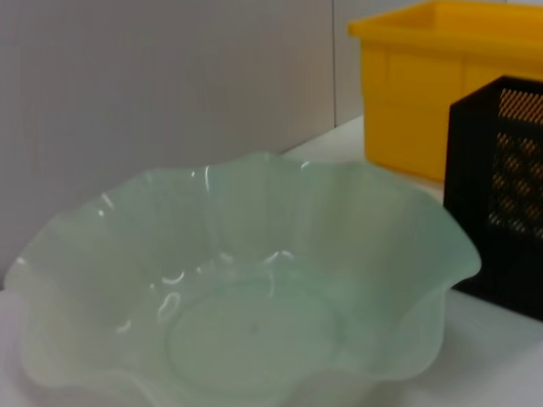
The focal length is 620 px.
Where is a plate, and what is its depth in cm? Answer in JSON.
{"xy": [236, 284], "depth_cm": 36.1}
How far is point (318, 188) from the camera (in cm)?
38.3
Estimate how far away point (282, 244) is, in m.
0.384
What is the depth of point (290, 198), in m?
0.385
